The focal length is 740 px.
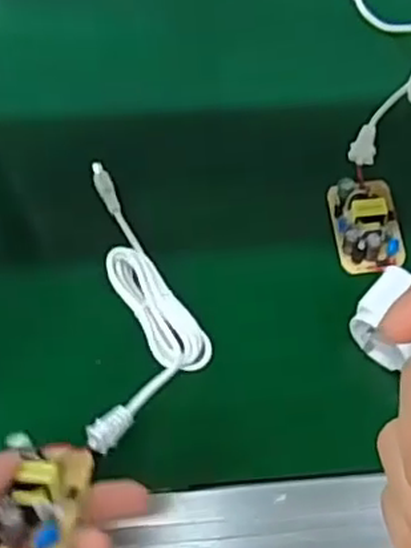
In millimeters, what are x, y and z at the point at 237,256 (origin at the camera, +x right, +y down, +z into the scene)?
(23, -12, 537)

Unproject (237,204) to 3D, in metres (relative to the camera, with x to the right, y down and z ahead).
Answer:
(0.024, -0.050, 0.557)

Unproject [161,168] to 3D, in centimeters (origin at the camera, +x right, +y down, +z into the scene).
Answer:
(-3.1, -7.6, 56.2)

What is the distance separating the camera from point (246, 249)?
54.4cm

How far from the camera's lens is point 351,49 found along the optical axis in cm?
54.7

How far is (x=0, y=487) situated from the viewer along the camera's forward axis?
0.295 meters

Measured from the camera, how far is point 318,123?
1.813 feet

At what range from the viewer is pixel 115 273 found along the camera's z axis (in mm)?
415

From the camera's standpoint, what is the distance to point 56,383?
678 millimetres

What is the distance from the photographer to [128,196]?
0.553 meters

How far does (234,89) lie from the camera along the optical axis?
0.563 metres

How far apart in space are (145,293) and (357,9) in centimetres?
28.3

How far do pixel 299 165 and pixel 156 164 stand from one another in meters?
0.105

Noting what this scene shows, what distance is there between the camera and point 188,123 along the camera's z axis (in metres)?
0.564

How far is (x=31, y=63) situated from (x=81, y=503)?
368 millimetres
